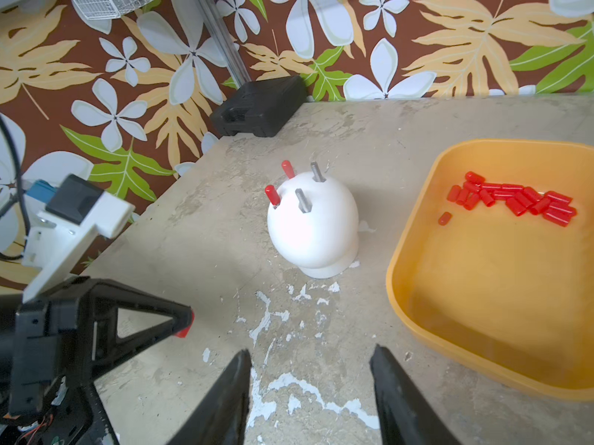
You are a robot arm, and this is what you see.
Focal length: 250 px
measured distance point column 365, row 61 to the yellow tray at pixel column 399, row 270 ... 0.504 metres
estimated depth of the yellow tray at pixel column 399, row 270 ... 0.251 metres
larger camera distance point column 365, row 61 or point column 531, row 116 ... Point column 365, row 61
point column 165, row 372–point column 417, row 287 distance ... 0.347 metres
deeper of the white dome at pixel column 312, row 227 and point column 238, row 195 ... Point column 238, row 195
